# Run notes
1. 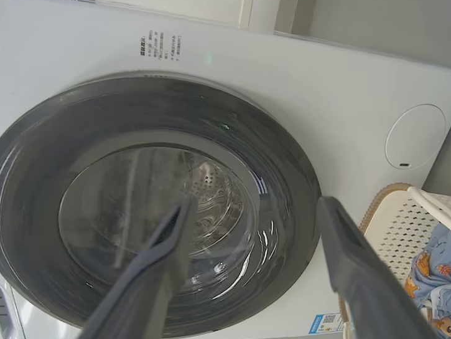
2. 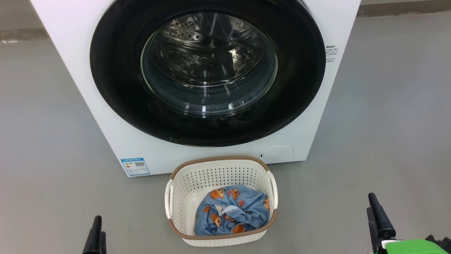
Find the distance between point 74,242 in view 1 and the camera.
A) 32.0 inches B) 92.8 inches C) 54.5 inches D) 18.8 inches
D)
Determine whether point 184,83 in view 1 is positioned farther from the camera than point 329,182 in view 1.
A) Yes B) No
B)
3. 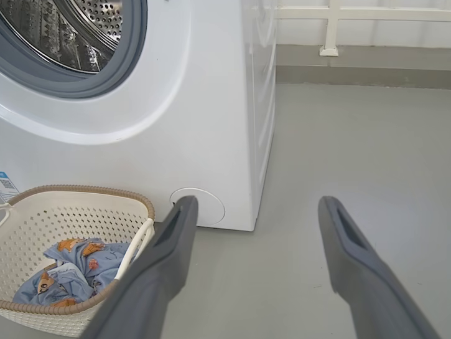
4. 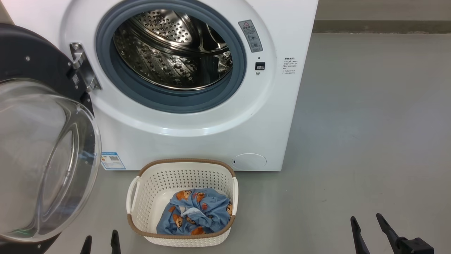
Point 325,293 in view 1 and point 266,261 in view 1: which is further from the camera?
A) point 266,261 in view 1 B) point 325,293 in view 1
B)
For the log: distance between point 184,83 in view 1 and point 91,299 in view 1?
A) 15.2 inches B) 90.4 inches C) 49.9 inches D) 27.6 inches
A)
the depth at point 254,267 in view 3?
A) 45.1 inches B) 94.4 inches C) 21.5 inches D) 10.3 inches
C)
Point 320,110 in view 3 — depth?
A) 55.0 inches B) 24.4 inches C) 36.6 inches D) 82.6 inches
C)
